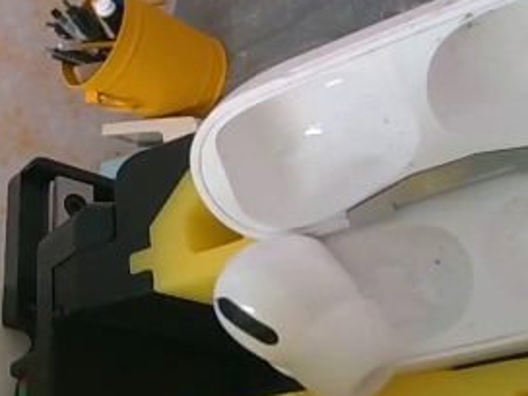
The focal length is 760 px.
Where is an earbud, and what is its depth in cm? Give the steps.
Location: (292, 303)
Edge pixels: (240, 253), (377, 390)
Size in pixels = √((377 − 240)² + (390 − 253)²) = 194 px
True size ≈ 2.4 cm
Distance = focal length × true size / size in pixels = 760 × 2.4 / 194 = 9.4 cm
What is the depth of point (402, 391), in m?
0.092
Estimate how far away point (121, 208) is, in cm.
12.6
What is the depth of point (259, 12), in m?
0.664
